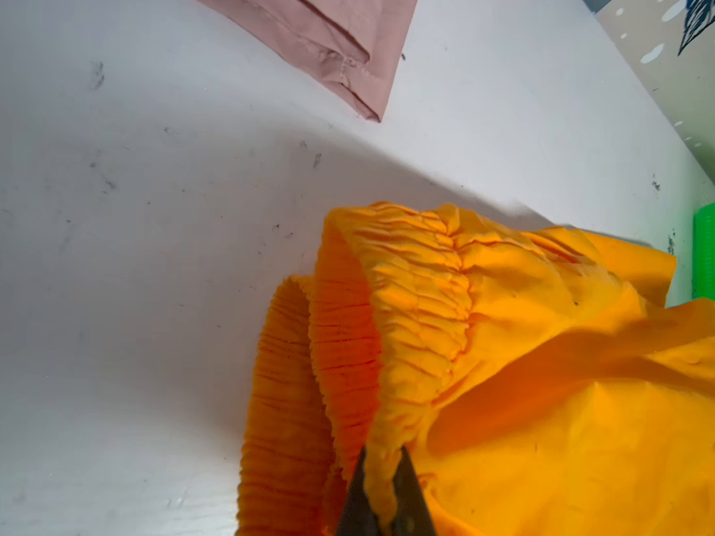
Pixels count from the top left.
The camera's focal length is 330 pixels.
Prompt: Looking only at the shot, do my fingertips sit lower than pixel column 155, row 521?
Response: No.

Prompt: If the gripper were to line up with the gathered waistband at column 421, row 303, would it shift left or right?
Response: My answer: right.

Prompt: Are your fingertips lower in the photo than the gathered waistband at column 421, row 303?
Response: Yes.

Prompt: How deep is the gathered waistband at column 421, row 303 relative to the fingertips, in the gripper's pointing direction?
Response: About 37 millimeters.

